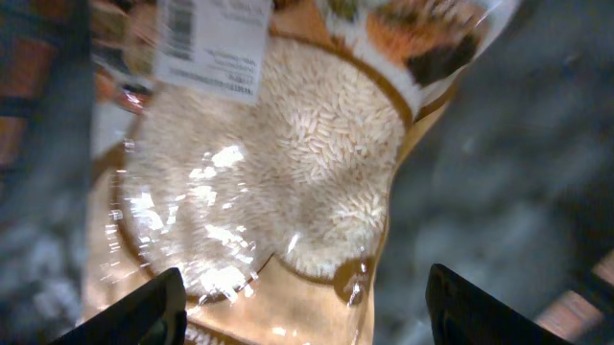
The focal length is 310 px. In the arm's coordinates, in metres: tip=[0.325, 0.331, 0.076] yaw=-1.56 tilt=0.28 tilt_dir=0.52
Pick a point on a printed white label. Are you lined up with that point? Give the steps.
Printed white label: at (212, 44)
Spot straight below the gripper: (316, 240)
Gap right in the picture: about -0.043 m
Gap up in the picture: about 0.076 m
Picture right, in the arm's axes = (cos(yaw), sin(yaw)) = (cos(-1.56), sin(-1.56)) = (0.011, -1.000)
Picture up, in the arm's axes = (-sin(yaw), cos(yaw)) = (1.000, 0.011)
Move = gap right * picture right + gap up * picture up = -0.043 * (0.011, -1.000) + 0.076 * (1.000, 0.011) = (0.076, 0.044) m
Goal = tip + move = (0.325, 0.331) + (0.076, 0.044) = (0.401, 0.375) m
Distance to move = sqrt(0.076^2 + 0.044^2) = 0.088 m
Lined up (within 0.02 m)? 0.088 >= 0.02, so no
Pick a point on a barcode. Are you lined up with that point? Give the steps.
Barcode: at (179, 47)
Spot straight below the gripper: (316, 240)
Gap right in the picture: about -0.058 m
Gap up in the picture: about 0.077 m
Picture right, in the arm's axes = (cos(yaw), sin(yaw)) = (cos(-1.56), sin(-1.56)) = (0.011, -1.000)
Picture up, in the arm's axes = (-sin(yaw), cos(yaw)) = (1.000, 0.011)
Move = gap right * picture right + gap up * picture up = -0.058 * (0.011, -1.000) + 0.077 * (1.000, 0.011) = (0.076, 0.059) m
Goal = tip + move = (0.325, 0.331) + (0.076, 0.059) = (0.401, 0.390) m
Distance to move = sqrt(0.076^2 + 0.059^2) = 0.096 m
Lined up (within 0.02 m)? 0.096 >= 0.02, so no
